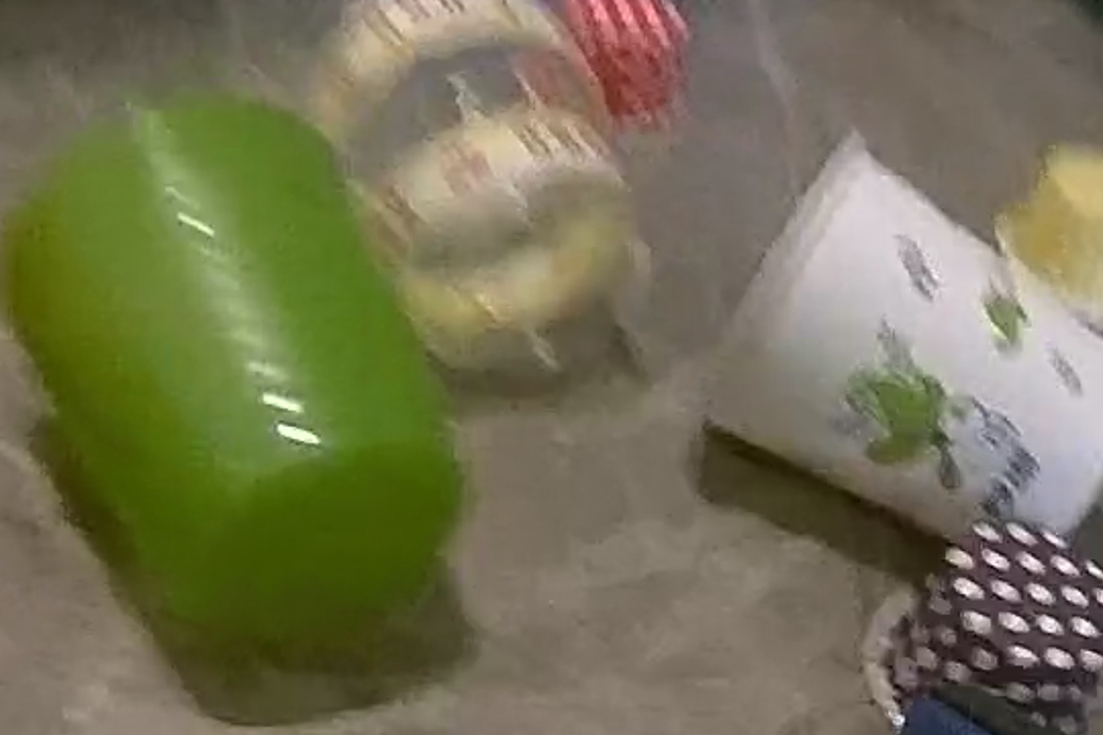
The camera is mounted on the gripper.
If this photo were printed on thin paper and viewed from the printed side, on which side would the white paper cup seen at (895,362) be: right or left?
right
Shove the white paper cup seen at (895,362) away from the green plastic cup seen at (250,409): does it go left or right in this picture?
right
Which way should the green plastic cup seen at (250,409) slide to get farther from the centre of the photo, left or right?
left
